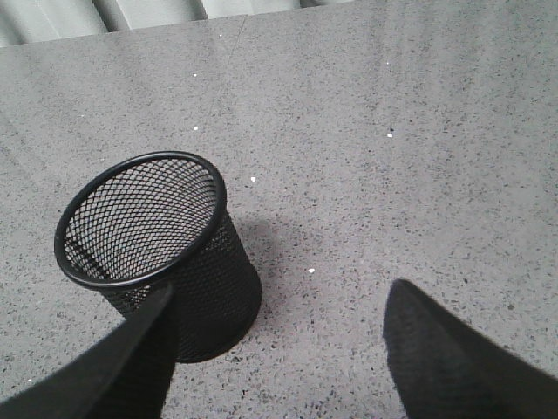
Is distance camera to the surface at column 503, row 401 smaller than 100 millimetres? Yes.
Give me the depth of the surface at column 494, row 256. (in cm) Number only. 26.8
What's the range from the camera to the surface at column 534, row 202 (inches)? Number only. 11.4
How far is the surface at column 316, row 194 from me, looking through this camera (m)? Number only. 0.334
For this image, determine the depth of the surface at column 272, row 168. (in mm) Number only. 365
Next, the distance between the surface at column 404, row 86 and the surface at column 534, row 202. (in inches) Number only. 6.5
